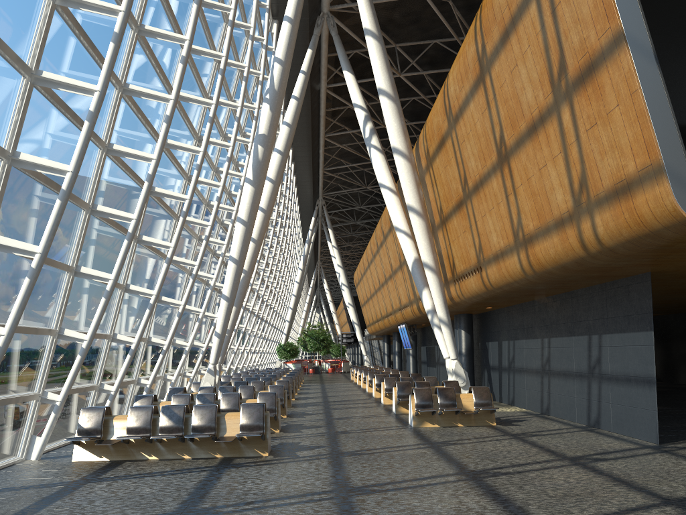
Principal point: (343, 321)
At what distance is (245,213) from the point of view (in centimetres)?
1693

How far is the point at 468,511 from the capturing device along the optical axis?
6.26 m

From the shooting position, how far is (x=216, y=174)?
19.1m

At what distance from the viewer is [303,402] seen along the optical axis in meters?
20.7

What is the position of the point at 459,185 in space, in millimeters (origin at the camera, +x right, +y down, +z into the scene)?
(2811, -3274, 14203)

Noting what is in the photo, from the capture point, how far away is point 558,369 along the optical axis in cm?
1450

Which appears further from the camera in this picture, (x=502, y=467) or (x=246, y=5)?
(x=246, y=5)

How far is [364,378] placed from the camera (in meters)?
28.4

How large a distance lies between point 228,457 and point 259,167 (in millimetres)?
9560

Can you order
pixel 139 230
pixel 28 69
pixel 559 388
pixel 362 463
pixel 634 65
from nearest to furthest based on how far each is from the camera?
pixel 634 65 < pixel 28 69 < pixel 362 463 < pixel 139 230 < pixel 559 388

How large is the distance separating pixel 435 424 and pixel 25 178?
935cm

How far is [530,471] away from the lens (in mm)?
8302

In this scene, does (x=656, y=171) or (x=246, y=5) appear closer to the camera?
(x=656, y=171)

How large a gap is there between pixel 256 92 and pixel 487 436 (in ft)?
54.0

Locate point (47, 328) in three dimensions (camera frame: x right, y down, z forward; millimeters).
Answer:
(-4972, 110, 9951)

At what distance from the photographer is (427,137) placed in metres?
15.9

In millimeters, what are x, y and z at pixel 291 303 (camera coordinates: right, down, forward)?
(-4382, -1539, 49846)

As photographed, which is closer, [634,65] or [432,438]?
[634,65]

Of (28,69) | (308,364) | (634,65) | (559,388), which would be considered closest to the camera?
(634,65)

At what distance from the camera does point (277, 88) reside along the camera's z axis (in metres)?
16.4

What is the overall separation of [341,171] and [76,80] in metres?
43.3

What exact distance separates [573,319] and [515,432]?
3258mm

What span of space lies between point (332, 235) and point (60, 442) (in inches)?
1534
